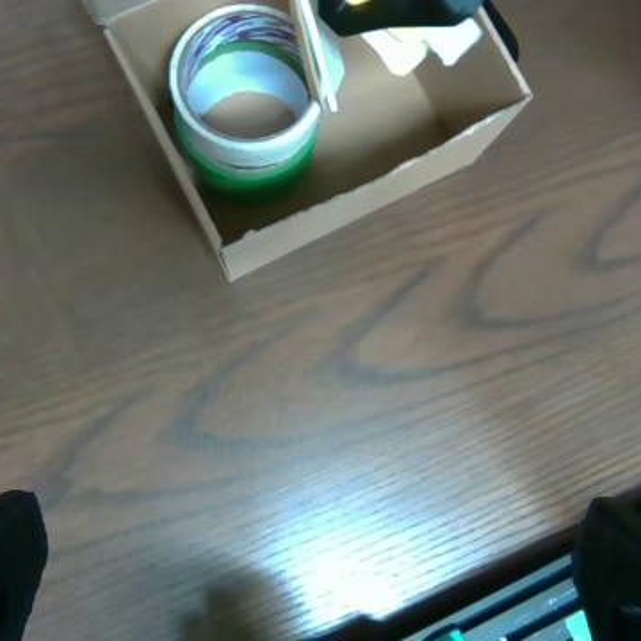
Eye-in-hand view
- the box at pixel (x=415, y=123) z distance from camera (cm): 41.1
- claw alignment to the box (cm; use signs: + is right and up): [+7.7, +1.8]
- left/right shift for the whitish tape roll (cm; use signs: + is right): -4.3
- in-hand camera vertical offset from the gripper axis to the whitish tape roll (cm; count up as positive): +6.8
- fingertip advance needed to reach the whitish tape roll (cm): 32.2
